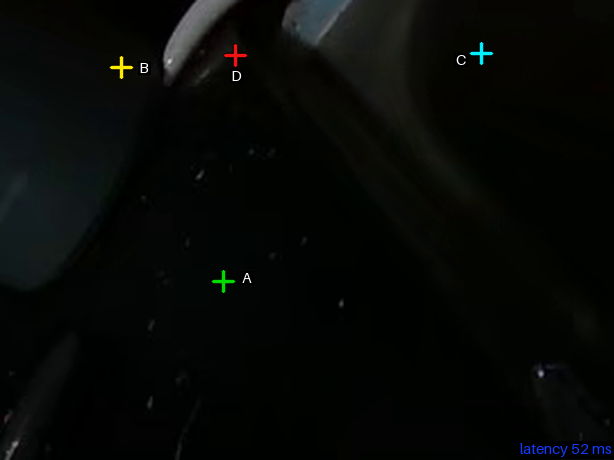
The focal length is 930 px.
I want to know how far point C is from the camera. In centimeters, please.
Approx. 31.0 centimetres

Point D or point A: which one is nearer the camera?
Point A

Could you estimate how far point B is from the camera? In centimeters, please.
Approx. 33.3 centimetres

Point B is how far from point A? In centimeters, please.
Approx. 11.7 centimetres

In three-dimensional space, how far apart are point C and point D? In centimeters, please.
Approx. 8.4 centimetres

